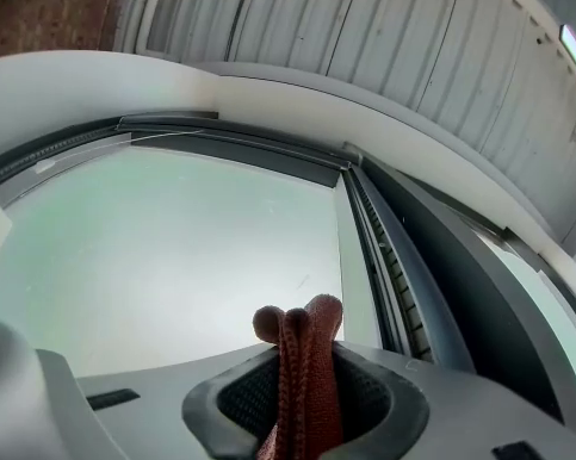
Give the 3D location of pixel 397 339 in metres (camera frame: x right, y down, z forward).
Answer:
(0.065, 0.065, 0.084)

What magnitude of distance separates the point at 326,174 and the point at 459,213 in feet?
4.459

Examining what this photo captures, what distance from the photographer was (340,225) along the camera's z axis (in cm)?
30.3

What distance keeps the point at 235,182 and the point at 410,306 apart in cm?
39.5

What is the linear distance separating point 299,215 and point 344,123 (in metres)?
1.028

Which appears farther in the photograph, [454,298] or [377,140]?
[377,140]

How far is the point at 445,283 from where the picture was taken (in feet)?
0.329

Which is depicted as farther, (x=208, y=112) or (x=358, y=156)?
(x=208, y=112)

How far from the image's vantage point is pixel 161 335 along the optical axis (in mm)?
119

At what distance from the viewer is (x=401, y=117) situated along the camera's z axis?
100.5cm

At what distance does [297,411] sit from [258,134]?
21.23 inches

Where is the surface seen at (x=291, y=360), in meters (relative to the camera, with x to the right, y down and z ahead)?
(0.000, 0.061, 0.072)

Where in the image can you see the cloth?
(297, 427)

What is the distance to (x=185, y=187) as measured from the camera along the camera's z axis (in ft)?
1.121

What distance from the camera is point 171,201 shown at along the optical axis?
0.289 m

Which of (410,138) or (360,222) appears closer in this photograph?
(360,222)

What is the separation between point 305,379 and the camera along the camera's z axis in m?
0.066

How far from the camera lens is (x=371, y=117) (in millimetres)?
997
